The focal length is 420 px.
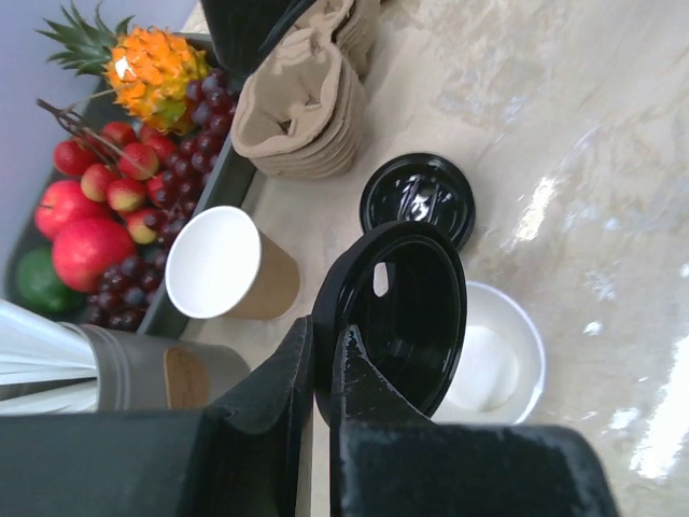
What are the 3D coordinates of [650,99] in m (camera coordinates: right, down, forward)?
(0.228, -0.123, 0.315)

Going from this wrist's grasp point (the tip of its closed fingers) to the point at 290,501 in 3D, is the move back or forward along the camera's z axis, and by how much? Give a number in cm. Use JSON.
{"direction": "back", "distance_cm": 8.7}

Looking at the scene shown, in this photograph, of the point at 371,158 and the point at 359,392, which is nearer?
the point at 359,392

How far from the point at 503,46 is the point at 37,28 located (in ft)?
1.604

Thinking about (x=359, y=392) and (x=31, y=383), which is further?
(x=31, y=383)

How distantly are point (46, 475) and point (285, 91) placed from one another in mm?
400

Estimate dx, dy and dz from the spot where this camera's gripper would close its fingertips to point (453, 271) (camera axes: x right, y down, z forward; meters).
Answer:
(0.053, -0.020, 0.037)

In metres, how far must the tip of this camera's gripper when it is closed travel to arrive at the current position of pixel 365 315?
0.031

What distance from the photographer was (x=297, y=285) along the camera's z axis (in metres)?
0.371

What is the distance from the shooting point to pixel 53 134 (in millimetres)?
499

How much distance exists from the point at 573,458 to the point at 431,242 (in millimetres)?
143

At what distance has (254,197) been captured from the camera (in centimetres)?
43.9

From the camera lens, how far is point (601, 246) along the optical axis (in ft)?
0.986

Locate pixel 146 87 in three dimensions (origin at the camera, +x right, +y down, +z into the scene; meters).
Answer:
(-0.203, -0.173, 0.413)

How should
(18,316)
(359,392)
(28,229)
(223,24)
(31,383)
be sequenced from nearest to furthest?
(359,392), (223,24), (18,316), (31,383), (28,229)

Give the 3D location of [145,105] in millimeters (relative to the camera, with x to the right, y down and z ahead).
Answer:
(-210, -160, 424)

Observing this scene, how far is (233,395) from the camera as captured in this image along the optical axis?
0.275 ft

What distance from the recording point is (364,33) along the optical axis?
1.208 feet

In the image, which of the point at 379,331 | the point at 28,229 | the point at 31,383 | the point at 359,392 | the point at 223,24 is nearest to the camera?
the point at 359,392

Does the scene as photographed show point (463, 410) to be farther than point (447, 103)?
No

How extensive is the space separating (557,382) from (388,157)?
234 millimetres

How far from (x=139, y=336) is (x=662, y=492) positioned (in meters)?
0.355

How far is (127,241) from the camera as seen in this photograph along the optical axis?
0.442 meters

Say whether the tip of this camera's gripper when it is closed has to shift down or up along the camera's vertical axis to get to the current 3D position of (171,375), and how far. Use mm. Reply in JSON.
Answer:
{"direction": "down", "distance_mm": 55}

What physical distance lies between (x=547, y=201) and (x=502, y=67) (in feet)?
0.449

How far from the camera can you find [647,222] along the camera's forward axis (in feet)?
0.962

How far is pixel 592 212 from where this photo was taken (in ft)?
1.014
